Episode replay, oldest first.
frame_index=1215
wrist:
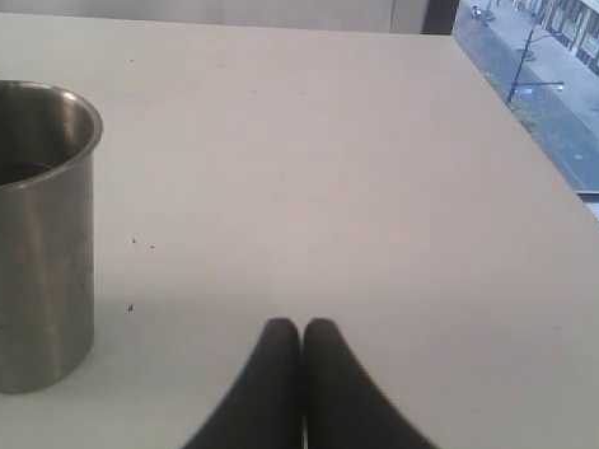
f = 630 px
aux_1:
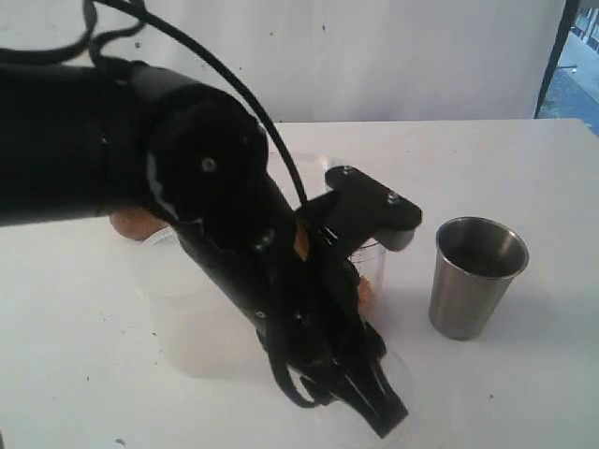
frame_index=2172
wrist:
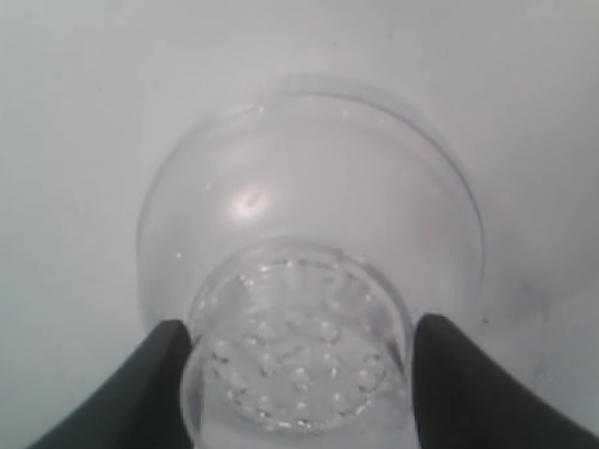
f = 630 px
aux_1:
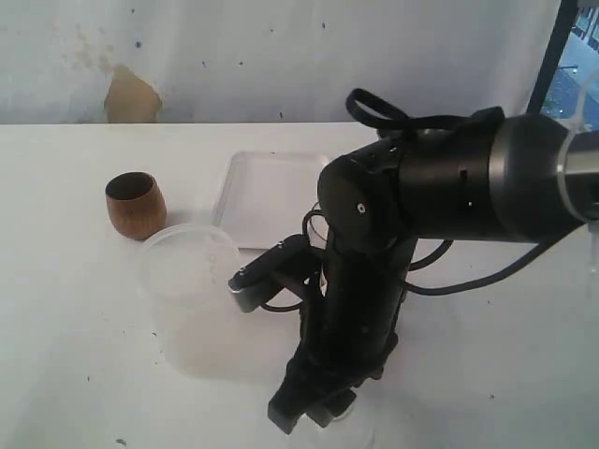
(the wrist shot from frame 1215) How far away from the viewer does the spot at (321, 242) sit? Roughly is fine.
412 millimetres
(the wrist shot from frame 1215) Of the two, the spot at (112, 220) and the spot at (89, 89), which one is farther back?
the spot at (89, 89)
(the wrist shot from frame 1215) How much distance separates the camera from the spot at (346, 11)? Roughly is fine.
874 millimetres
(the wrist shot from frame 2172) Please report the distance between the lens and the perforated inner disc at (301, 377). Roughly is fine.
110 millimetres
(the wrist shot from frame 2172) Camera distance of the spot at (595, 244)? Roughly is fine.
171 millimetres
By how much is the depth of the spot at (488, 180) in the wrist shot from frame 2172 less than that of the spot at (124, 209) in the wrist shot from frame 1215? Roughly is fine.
259 millimetres
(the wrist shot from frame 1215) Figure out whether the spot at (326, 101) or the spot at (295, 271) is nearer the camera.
the spot at (295, 271)
